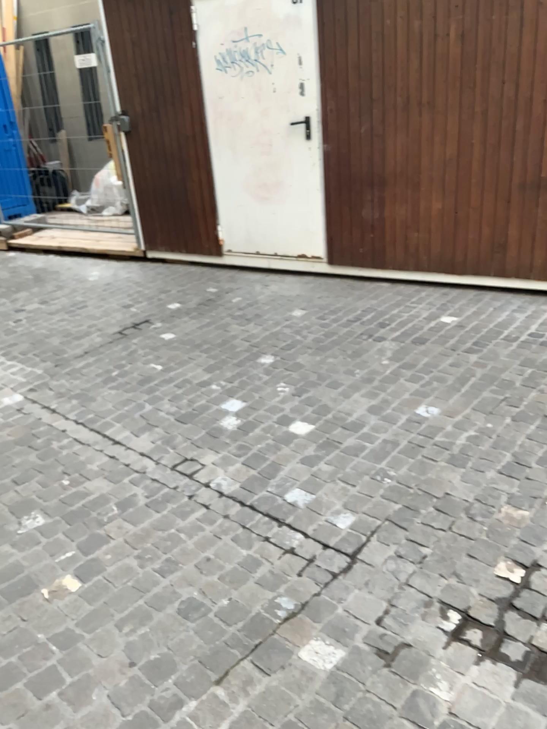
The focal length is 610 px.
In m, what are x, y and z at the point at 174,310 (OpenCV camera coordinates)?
(-0.75, -0.35, 4.61)

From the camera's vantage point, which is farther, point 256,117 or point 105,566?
point 256,117

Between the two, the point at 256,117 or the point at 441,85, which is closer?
the point at 441,85

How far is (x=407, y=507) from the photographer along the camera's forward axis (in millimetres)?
2346

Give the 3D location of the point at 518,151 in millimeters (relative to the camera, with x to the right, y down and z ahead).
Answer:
(1589, -1328, 3930)

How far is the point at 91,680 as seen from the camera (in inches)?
67.0

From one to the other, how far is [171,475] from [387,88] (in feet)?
10.1

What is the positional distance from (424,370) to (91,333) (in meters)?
2.35

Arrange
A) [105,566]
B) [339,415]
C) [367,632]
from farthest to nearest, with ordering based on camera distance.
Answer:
[339,415] → [105,566] → [367,632]

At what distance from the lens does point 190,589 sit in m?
2.01

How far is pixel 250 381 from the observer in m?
3.44

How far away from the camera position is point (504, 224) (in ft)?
13.6

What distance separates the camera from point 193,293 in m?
4.93

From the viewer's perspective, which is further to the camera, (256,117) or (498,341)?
(256,117)

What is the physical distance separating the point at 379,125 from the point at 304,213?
0.91 meters

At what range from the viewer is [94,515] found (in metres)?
2.42

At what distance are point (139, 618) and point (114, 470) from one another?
0.93 metres

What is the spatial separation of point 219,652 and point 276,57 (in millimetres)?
4091

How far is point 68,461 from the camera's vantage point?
2.81 m

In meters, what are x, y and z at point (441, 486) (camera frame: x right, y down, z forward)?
(0.68, 0.52, 2.44)

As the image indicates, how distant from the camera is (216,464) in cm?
272

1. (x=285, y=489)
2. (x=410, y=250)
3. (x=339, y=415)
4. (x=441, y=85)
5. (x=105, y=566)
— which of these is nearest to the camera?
(x=105, y=566)

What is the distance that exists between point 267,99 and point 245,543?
359 cm
